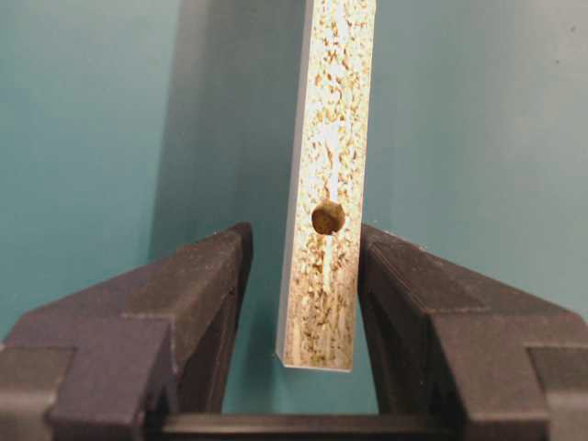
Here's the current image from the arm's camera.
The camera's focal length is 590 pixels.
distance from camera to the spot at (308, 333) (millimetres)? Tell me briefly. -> Depth: 130 mm.
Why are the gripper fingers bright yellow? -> The gripper fingers aren't bright yellow; they are a dark brownish grey.
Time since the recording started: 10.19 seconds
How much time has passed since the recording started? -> 10.19 seconds have passed since the recording started.
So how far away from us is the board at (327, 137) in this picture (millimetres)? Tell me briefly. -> It's roughly 138 mm from the lens.
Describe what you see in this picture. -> A long, narrow strip with a speckled golden-tan face and a round hole lies between two dark gripper fingers. Behind it is a plain blue-green surface with a darker shadowed band on the left.
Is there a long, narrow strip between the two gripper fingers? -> Yes, there is.
